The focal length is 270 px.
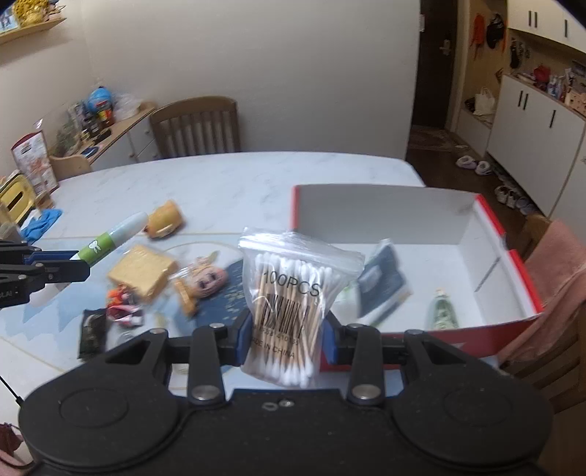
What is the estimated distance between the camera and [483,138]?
1982 millimetres

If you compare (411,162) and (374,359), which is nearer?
(374,359)

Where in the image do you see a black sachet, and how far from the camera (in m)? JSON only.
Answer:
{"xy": [92, 331], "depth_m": 0.302}

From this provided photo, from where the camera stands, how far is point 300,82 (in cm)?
110.1

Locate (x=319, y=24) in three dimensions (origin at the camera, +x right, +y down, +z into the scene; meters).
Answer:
(0.143, -0.991, 0.886)

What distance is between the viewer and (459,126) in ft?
7.770

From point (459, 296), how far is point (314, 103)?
1.142 metres

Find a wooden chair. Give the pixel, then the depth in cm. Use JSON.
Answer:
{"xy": [196, 126], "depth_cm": 121.5}

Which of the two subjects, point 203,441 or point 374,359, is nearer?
point 203,441

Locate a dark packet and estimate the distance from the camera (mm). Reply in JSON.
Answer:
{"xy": [383, 282], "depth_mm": 311}

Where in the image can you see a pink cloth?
(553, 278)

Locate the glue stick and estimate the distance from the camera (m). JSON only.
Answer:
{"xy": [114, 238], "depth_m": 0.198}

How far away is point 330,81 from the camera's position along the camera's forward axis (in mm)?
1087

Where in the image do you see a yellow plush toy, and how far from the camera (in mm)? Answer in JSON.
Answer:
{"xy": [165, 220], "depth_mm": 447}

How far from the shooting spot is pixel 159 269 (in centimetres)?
38.5

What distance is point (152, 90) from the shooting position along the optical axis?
1.089 m

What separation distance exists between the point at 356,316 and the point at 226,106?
112.5cm

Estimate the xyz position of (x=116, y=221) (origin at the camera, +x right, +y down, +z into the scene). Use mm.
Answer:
(-378, -64, 519)

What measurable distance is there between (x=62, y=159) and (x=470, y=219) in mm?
1190

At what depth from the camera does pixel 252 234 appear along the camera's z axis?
0.155 m

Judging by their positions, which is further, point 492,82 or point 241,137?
point 492,82

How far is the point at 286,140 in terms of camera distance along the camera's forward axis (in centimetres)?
131.6

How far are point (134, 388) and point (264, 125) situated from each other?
137.6 cm
